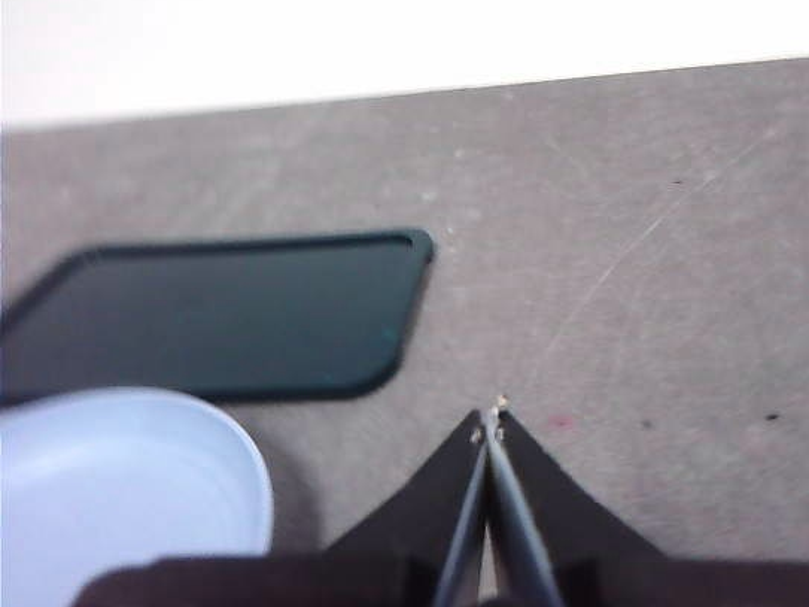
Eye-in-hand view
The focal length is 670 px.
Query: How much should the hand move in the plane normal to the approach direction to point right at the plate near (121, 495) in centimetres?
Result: left 16.3, down 11.7
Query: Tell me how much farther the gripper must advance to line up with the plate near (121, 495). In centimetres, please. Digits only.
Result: 14.2
